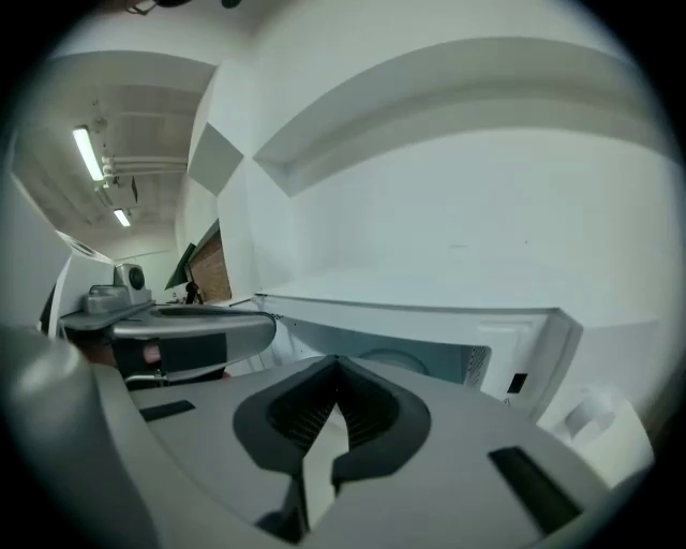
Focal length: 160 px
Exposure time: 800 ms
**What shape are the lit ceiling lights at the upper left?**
Long and narrow, like bars

**Distance of point 457,158 from the lens, in inches?**
About 11.8 in from the camera.

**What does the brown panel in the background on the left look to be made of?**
Brick or wood

**Quick one: point 369,196 or the spot @ 413,359, which is farther out from the camera?**
Point 369,196 is the farther one.

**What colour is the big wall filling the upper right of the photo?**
White

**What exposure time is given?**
The exposure time given is 800 ms.

